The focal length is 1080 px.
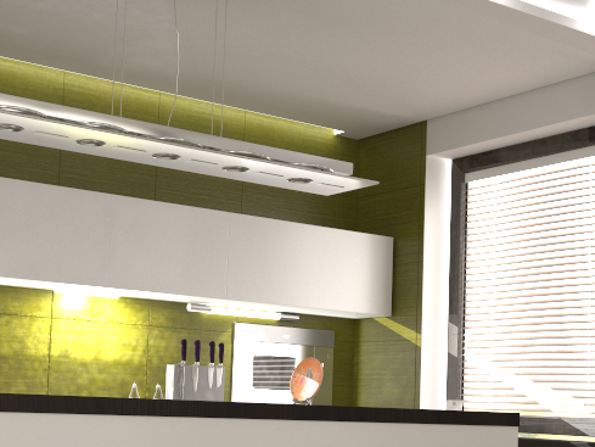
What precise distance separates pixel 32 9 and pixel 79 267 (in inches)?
44.9

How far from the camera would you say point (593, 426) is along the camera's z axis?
4.88 meters

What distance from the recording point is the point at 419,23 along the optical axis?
14.5ft

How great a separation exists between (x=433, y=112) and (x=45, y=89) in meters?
1.97

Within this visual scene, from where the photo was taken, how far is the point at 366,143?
20.5ft

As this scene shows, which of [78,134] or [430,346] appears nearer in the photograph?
[78,134]

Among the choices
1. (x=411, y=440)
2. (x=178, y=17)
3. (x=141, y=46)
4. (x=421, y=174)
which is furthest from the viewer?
(x=421, y=174)

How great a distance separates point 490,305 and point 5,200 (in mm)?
2486

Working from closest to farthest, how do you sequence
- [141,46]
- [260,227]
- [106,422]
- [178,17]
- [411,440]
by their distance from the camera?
[106,422], [411,440], [178,17], [141,46], [260,227]

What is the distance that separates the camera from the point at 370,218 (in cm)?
613

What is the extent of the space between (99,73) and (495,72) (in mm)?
1853

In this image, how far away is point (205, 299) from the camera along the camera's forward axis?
525cm

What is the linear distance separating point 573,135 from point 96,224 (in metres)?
2.28

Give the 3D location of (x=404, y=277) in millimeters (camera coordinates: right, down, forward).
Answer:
(576, 290, 5827)

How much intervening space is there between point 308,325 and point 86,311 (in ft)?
4.36

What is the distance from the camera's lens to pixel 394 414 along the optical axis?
152 inches

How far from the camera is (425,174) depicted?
581 cm

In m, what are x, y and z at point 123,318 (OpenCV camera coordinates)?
(-0.86, 0.47, 5.27)

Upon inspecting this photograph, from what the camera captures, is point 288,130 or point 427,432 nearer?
point 427,432

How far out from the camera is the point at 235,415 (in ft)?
11.3

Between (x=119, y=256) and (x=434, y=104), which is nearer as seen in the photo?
(x=119, y=256)

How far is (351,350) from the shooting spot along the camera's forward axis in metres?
6.08

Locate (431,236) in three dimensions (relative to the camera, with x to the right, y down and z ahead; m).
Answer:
(0.71, 0.07, 5.78)
